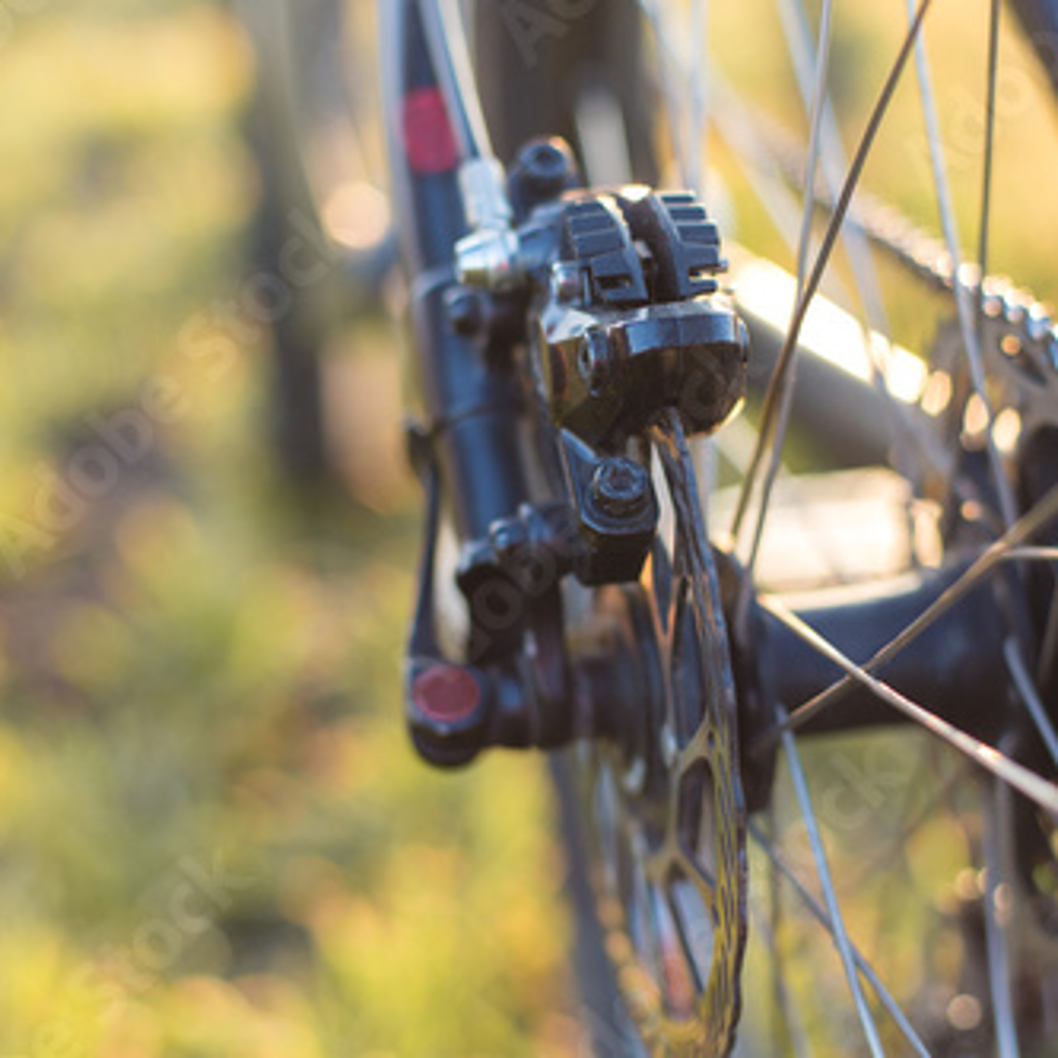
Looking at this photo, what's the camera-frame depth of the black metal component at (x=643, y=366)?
Roughly 55.1 centimeters from the viewpoint.
